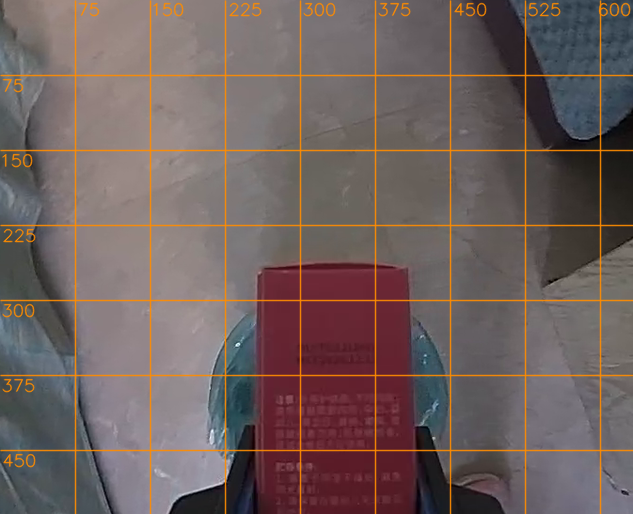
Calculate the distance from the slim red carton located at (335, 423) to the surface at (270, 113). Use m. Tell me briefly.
approx 0.865 m
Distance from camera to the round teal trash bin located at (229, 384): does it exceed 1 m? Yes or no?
no
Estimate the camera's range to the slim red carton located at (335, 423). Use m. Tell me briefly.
It's about 0.095 m away.
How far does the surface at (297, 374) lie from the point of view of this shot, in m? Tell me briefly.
Around 0.098 m.
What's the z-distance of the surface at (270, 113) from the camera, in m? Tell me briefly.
It's about 0.916 m away.
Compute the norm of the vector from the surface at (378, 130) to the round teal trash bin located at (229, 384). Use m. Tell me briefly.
Straight line: 0.503 m.
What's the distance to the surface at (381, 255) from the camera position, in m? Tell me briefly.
I'd say 0.855 m.
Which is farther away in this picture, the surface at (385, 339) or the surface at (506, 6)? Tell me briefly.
That would be the surface at (506, 6).
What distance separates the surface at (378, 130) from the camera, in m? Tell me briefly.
Its depth is about 0.906 m.
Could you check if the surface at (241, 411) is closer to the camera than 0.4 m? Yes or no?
no
